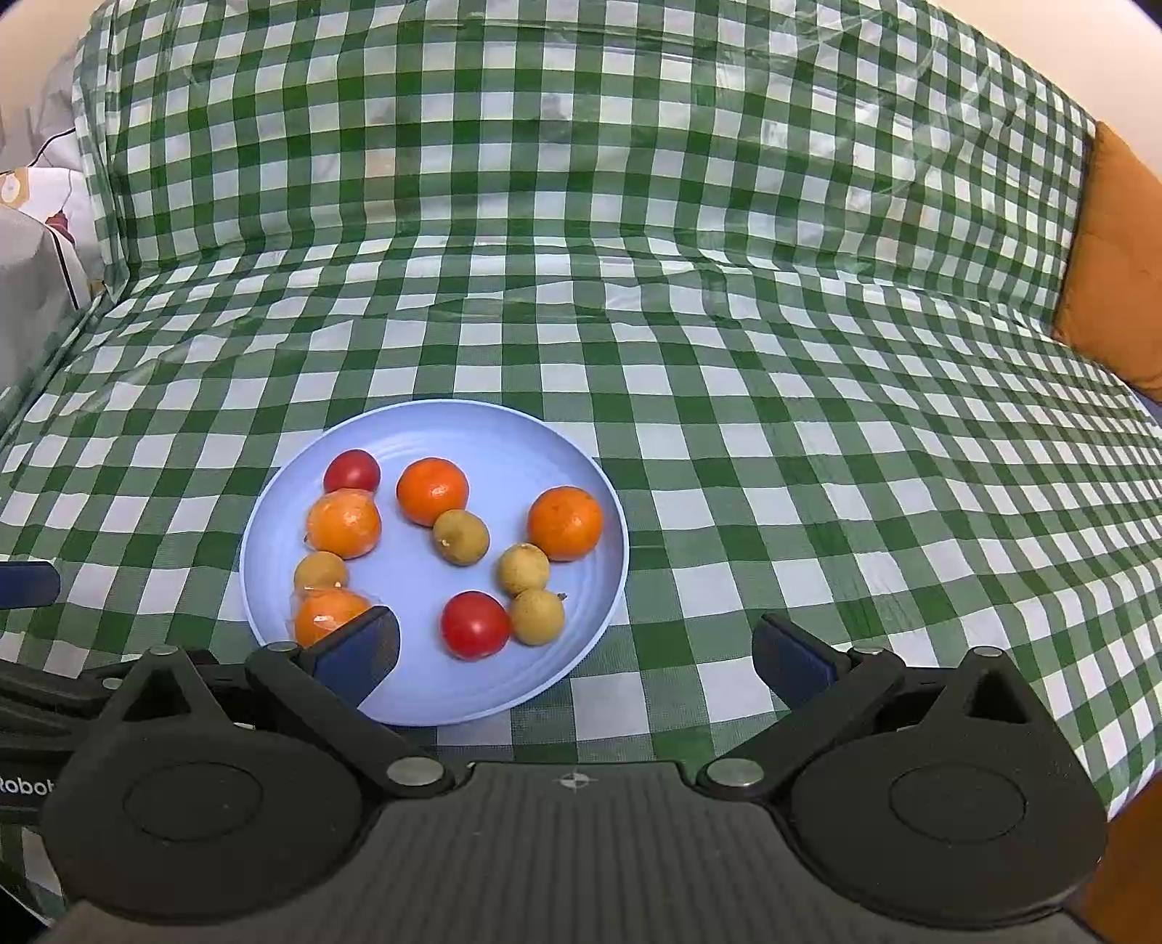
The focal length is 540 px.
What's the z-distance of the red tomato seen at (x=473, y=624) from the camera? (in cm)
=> 23.3 centimeters
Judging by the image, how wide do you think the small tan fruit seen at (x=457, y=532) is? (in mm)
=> 30 millimeters
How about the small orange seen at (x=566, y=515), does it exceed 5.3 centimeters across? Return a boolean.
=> false
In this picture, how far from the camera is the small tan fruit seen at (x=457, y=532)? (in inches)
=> 10.4 inches
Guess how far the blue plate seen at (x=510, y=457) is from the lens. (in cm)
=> 32.4 centimeters
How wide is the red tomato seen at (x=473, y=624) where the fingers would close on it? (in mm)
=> 32 millimeters
